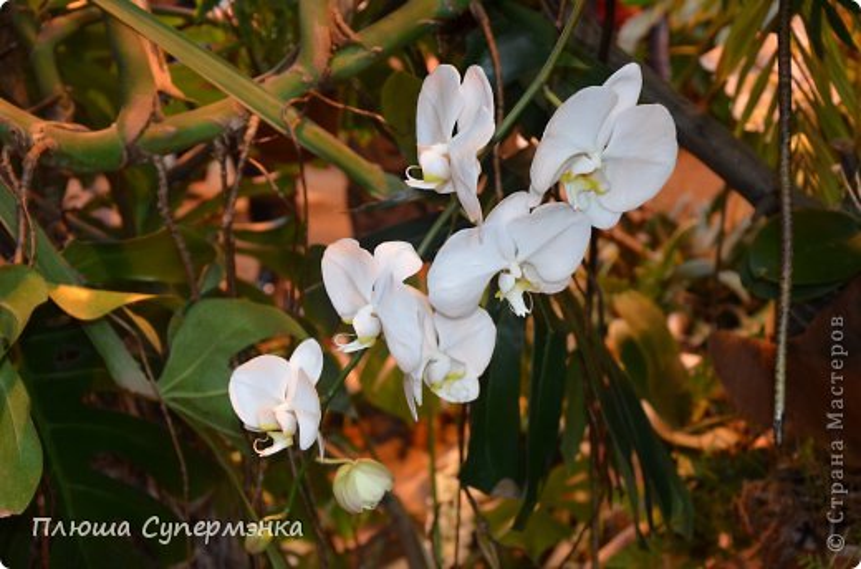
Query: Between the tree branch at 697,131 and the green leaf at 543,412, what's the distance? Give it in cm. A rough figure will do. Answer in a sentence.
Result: The straight-line distance between the tree branch at 697,131 and the green leaf at 543,412 is 26 cm.
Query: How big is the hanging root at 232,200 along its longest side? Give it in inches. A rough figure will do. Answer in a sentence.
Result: At its longest, the hanging root at 232,200 measures roughly 5 in.
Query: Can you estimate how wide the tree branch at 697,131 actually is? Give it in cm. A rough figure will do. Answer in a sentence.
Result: The real-world width of the tree branch at 697,131 is close to 3 cm.
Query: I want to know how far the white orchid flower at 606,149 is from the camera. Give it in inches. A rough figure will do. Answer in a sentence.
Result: The white orchid flower at 606,149 has a depth from the camera of 37 in.
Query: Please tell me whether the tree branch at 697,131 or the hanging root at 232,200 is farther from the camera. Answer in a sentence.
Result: Of the tree branch at 697,131 and the hanging root at 232,200, the more distant from the viewpoint is the tree branch.
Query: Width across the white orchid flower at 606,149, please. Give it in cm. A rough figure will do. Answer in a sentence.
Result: Measured across, the white orchid flower at 606,149 comes to 8 cm.
